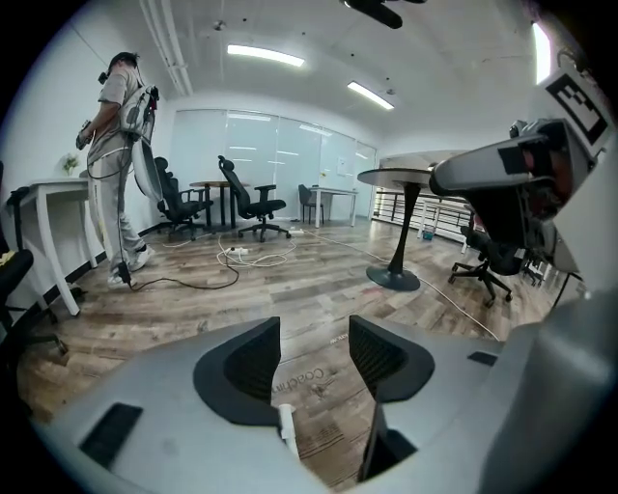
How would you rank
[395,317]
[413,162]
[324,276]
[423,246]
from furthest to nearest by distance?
[413,162] > [423,246] > [324,276] > [395,317]

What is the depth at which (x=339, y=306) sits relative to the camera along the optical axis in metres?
0.705

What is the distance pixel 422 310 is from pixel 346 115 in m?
4.553

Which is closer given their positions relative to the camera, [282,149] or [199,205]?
[199,205]

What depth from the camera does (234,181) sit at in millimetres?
1487

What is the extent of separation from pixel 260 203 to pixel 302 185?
144.0cm

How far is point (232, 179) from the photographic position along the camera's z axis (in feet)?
4.781

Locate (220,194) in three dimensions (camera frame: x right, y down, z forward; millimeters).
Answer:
(-1620, -925, 2249)

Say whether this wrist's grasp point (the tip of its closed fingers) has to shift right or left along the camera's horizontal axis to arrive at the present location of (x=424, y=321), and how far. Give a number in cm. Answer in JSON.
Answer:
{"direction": "right", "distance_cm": 56.4}

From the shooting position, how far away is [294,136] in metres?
2.761

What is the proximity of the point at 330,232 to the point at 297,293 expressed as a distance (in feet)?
5.684

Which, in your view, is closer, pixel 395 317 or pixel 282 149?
pixel 395 317

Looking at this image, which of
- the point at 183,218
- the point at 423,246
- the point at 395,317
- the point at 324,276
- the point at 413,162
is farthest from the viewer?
the point at 413,162

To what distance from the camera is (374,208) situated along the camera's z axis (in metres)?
4.498

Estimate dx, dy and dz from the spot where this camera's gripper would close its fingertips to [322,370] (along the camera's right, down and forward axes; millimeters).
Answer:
(24, 353, 278)

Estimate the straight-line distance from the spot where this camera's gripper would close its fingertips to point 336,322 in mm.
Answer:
576

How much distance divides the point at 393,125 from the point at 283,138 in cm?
342.7

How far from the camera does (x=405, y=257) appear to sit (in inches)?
57.36

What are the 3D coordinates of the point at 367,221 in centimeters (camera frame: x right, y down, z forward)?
(163.2, -74.5, 412.5)

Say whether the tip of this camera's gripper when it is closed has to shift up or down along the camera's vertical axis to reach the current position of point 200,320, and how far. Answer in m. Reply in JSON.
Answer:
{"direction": "down", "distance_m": 0.273}

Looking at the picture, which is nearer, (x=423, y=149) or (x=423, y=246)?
(x=423, y=246)

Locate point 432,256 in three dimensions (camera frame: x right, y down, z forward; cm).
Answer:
(154.0, 12.5, 156.2)

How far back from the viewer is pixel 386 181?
2.761ft

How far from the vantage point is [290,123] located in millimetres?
2620

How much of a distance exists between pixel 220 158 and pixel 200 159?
1369 mm

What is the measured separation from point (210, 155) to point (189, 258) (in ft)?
7.557

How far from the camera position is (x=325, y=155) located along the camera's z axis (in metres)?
3.250
